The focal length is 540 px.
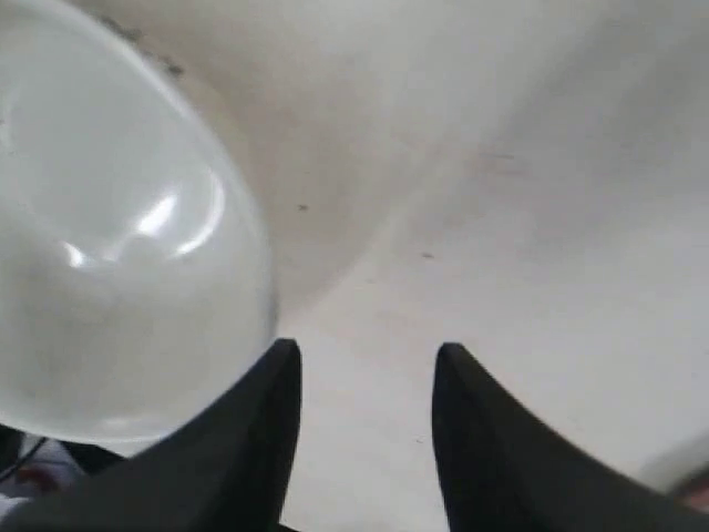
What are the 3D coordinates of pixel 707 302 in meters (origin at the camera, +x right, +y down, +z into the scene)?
(0.105, 0.017, 0.164)

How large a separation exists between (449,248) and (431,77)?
0.05 meters

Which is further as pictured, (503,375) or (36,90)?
(503,375)

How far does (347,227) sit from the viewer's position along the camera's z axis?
168 mm

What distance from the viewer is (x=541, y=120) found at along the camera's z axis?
140mm

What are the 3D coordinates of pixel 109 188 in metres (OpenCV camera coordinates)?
(-0.077, -0.018, 0.174)

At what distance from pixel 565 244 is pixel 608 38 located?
58 mm

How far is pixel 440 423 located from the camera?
0.11 metres

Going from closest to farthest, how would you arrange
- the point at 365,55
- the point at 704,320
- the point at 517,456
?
the point at 517,456 → the point at 365,55 → the point at 704,320

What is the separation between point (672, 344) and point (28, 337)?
0.20 metres

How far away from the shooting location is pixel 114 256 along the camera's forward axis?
0.626 feet

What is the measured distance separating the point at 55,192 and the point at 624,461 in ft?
0.74

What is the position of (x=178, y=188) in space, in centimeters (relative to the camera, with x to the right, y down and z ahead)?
(-5.4, -1.7, 17.0)

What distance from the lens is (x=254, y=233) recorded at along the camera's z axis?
17.5 centimetres

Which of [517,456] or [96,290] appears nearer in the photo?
[517,456]

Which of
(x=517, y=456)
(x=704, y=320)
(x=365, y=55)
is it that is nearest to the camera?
(x=517, y=456)

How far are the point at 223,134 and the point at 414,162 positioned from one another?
0.181ft

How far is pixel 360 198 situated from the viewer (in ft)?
0.53

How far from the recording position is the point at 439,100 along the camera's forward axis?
5.56 inches

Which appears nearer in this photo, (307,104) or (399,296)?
(307,104)

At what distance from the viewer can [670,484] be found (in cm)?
21.4

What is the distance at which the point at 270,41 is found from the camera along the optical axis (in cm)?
13.9

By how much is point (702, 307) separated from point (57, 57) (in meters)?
0.20
